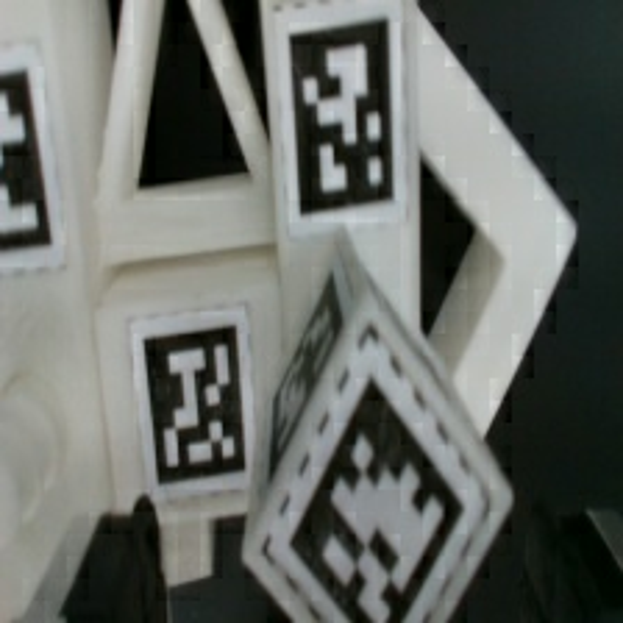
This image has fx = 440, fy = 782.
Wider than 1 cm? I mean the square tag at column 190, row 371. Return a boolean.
True
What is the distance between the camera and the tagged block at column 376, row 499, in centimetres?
6.9 cm
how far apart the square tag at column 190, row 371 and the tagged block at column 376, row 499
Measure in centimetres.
4.7 cm
